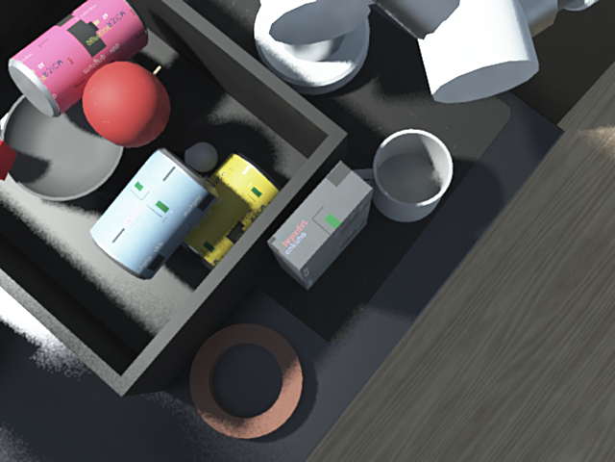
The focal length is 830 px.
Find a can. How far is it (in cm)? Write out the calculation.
Location: (77, 53)
Opposite edges: (25, 95), (134, 8)
Apparent size = √((134 - 25)² + (95 - 8)²) = 139 px
Real size ≈ 13.1 cm
Distance = focal length · real size / apparent size = 830 · 13.1 / 139 = 78.2 cm
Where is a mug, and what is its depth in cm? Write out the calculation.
Location: (408, 175)
Opposite edges: (376, 205), (442, 143)
Apparent size = √((442 - 376)² + (205 - 143)²) = 91 px
Real size ≈ 9.7 cm
Distance = focal length · real size / apparent size = 830 · 9.7 / 91 = 88.5 cm
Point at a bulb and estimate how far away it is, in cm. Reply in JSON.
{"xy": [199, 157], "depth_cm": 88.2}
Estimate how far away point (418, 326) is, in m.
1.81
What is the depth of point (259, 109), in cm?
86.6
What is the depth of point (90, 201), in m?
0.91
